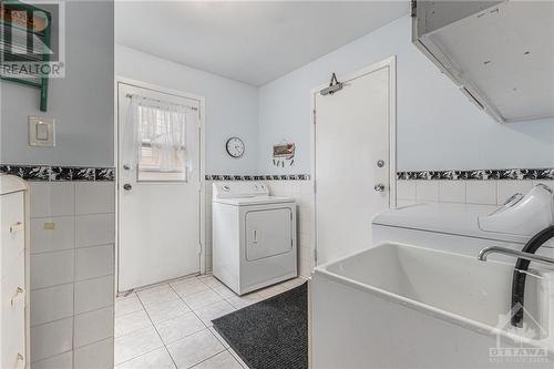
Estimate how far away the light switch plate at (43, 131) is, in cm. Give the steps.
Edges: (41, 117), (41, 146)
Actual span ≈ 13.5 cm
Span in pixels = 146 − 117 = 29 px
Focal length ≈ 240 px
Distance = focal length × actual span ÷ span in pixels = 240 × 13.5 ÷ 29 = 111.7 cm
